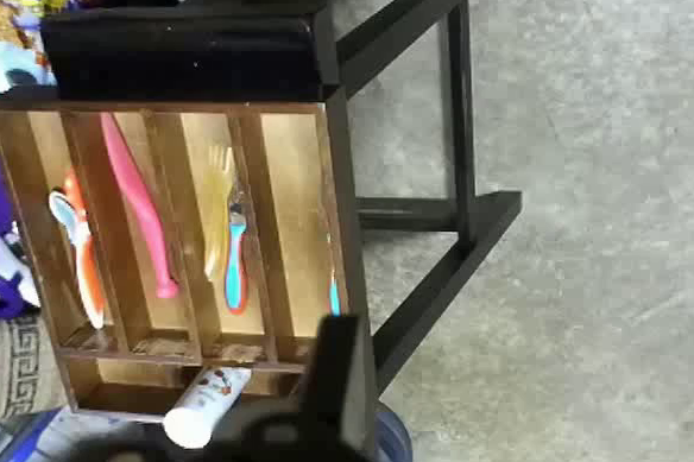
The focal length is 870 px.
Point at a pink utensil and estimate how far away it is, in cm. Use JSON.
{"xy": [127, 176], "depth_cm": 71.9}
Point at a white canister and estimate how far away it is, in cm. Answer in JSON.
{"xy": [212, 393], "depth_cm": 76.3}
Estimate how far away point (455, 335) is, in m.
1.58
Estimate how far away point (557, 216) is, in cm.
142.4
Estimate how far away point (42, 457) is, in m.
1.69
